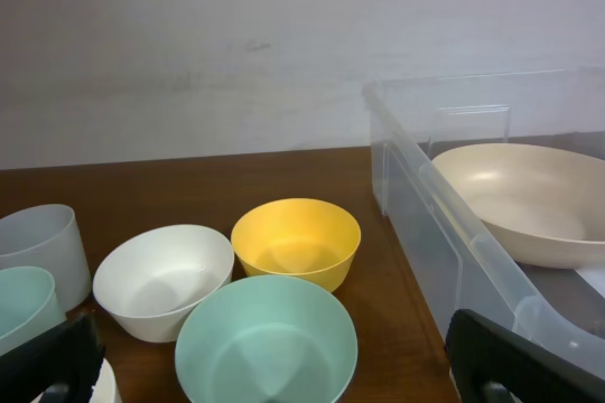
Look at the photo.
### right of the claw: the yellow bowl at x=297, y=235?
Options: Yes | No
Yes

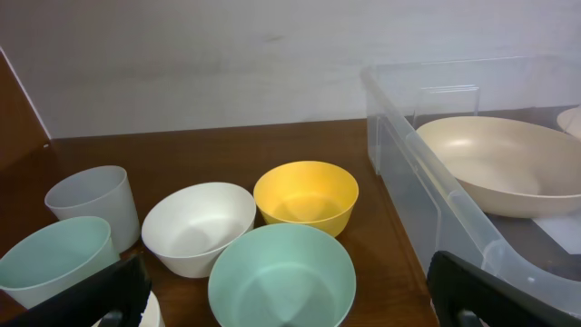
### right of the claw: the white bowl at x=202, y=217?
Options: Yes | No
No

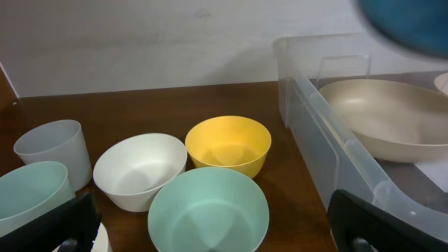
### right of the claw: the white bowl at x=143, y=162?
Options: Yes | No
No

